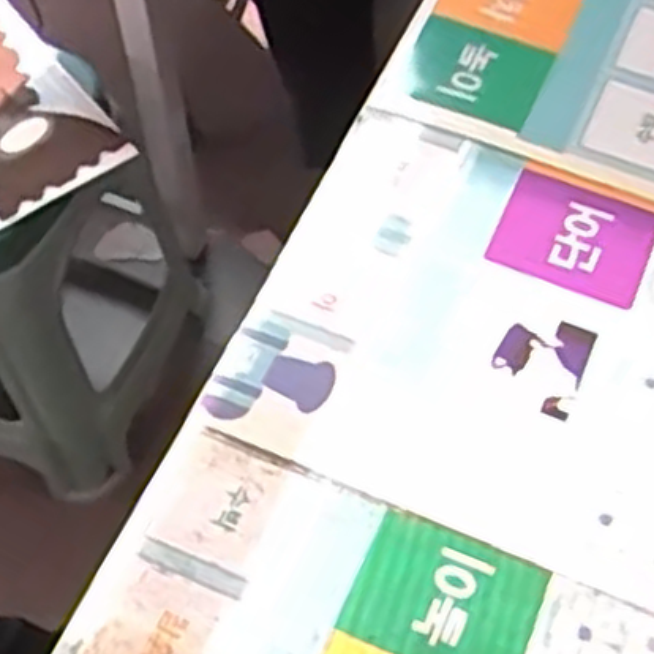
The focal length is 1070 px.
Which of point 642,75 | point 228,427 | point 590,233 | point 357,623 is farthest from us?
point 642,75

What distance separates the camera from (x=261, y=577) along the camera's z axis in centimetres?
50.5

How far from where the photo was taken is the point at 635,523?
20.34 inches

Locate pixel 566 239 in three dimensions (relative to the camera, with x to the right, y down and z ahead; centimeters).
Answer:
(13.6, -5.0, 60.9)

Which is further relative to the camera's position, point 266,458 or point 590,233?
point 590,233

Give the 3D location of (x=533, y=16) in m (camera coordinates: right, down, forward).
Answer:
(0.136, -0.204, 0.710)

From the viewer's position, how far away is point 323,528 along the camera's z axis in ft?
1.703

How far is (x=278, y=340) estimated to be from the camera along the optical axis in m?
0.578

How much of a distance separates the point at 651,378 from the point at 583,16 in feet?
0.902

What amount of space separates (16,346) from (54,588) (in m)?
0.377

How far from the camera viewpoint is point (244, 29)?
6.693ft

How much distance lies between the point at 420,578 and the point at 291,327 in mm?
154

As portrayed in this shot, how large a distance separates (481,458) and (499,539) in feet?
0.140

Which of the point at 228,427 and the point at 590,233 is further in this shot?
the point at 590,233

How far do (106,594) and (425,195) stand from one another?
288 millimetres

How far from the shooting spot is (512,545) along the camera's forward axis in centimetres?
51.6

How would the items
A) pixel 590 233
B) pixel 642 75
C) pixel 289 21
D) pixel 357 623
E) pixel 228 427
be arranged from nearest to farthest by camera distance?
pixel 357 623
pixel 228 427
pixel 590 233
pixel 642 75
pixel 289 21

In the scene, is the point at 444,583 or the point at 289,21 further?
the point at 289,21

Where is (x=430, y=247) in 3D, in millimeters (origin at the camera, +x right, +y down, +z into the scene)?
(58, -45, 605)

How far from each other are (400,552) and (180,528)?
4.22 inches

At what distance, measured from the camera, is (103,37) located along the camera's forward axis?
4.860ft

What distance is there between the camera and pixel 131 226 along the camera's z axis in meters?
1.484

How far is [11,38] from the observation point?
1158 millimetres
